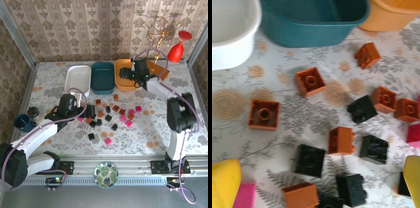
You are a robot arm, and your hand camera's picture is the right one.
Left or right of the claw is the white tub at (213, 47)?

left

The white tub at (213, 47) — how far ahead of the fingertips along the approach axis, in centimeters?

about 8.7 cm

